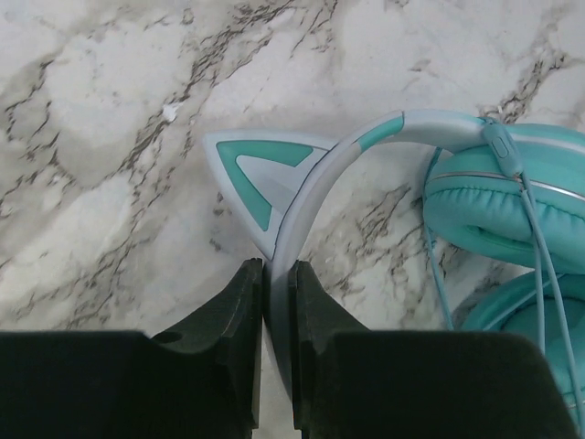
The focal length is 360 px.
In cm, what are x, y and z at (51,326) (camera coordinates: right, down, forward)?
(-10.8, 4.5, 15.6)

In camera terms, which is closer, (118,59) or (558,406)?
(558,406)

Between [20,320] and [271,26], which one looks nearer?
[20,320]

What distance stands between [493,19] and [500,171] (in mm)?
124

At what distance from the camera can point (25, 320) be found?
15.3 cm

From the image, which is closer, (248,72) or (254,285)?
(254,285)

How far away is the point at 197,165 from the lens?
6.67 inches

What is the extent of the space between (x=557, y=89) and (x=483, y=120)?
0.405 feet

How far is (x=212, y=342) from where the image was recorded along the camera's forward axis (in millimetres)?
67

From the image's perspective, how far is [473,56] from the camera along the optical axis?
21.0 cm

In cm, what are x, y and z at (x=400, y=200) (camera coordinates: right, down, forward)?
(6.0, -1.3, 20.3)

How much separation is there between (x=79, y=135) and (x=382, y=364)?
0.548 feet

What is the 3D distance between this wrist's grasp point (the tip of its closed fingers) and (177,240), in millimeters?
54

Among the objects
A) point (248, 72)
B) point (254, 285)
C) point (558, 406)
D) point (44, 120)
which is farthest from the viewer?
point (248, 72)

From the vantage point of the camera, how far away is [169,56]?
162 mm

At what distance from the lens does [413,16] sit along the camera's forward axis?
0.646 ft

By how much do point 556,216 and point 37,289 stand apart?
0.714 ft

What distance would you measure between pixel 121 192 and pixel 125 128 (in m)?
0.029

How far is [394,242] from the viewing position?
0.203 metres

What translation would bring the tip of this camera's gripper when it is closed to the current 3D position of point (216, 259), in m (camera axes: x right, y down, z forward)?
(-0.032, -0.002, 0.026)

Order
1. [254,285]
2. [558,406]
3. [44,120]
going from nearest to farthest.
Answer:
[558,406]
[254,285]
[44,120]

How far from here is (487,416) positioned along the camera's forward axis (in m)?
0.029

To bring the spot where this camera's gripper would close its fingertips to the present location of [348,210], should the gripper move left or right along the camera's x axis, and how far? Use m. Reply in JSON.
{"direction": "right", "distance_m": 0.035}

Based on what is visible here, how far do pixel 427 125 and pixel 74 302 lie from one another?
17.2cm

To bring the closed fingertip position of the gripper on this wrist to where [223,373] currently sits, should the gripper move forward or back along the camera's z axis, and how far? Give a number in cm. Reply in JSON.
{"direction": "back", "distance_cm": 8.7}

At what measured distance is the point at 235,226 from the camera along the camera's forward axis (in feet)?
0.580

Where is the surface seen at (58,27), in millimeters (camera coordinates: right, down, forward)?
(-100, -82, 149)
